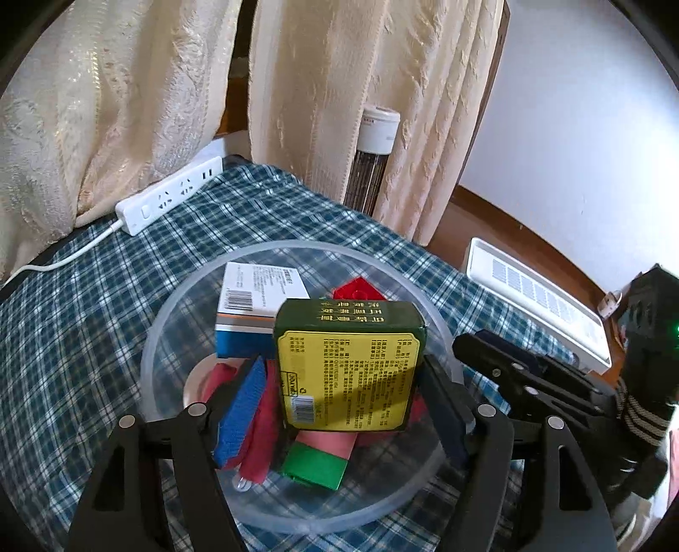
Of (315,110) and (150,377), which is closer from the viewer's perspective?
(150,377)

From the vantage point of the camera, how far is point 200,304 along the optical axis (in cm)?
20.0

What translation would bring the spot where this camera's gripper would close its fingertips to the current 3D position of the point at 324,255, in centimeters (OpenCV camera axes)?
(-1.6, -6.8, 14.2)

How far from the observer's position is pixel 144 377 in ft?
0.42

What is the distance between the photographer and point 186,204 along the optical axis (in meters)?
0.31

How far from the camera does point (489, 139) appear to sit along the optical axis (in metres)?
1.76

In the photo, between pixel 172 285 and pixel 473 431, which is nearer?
pixel 473 431

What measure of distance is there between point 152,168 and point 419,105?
0.71m

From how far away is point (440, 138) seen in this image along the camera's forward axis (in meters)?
0.92

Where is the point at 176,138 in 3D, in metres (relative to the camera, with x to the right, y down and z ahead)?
(-0.198, -0.180, 0.231)

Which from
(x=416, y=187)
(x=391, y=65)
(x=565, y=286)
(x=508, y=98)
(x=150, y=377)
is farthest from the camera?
(x=565, y=286)

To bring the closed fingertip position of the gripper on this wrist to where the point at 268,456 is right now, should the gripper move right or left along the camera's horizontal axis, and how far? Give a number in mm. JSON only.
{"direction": "left", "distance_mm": 38}

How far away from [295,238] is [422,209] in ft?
3.99

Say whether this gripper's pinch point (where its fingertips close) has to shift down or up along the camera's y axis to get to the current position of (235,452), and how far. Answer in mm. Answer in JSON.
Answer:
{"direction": "down", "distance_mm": 23}

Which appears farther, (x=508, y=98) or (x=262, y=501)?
(x=508, y=98)

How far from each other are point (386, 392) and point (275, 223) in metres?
0.25

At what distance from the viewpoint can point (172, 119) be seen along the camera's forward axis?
20.7cm

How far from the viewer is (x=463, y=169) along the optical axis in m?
2.05

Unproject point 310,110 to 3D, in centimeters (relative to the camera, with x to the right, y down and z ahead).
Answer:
(-5.5, -33.0, 40.2)

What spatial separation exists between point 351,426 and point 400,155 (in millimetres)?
802

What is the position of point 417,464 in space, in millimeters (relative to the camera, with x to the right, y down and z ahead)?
(50, 114, 135)

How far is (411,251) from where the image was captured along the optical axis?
30.4 cm

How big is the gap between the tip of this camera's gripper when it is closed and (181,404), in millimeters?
121

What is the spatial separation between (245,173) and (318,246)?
24.4 centimetres

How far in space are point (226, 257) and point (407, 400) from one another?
7.10 inches

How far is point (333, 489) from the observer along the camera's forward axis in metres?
0.11

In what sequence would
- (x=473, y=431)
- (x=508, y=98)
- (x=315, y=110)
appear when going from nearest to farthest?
(x=473, y=431)
(x=315, y=110)
(x=508, y=98)
